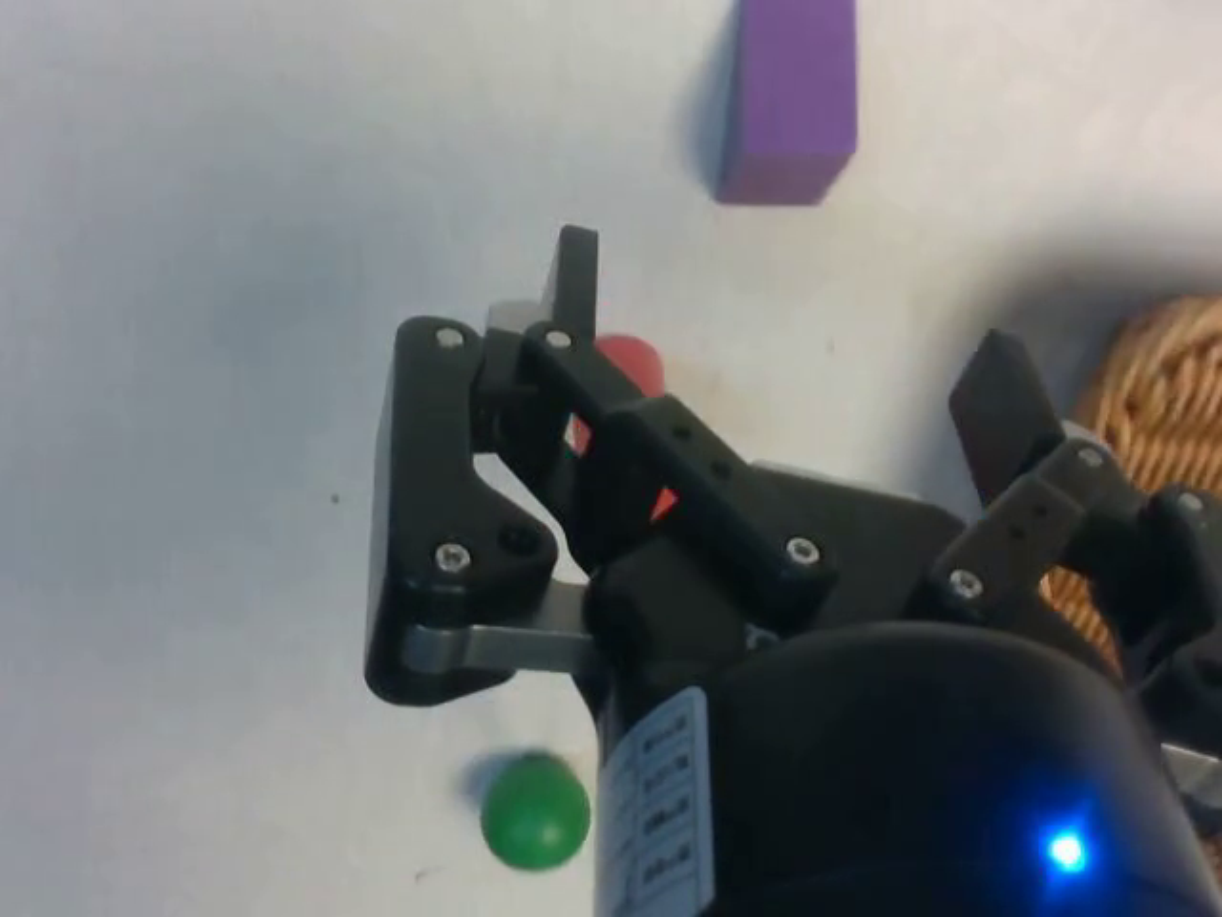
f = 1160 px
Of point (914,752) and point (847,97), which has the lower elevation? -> point (847,97)
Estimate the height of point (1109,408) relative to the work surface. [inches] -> 2.3 inches
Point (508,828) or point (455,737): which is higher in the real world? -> point (508,828)
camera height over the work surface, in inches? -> 11.9 inches
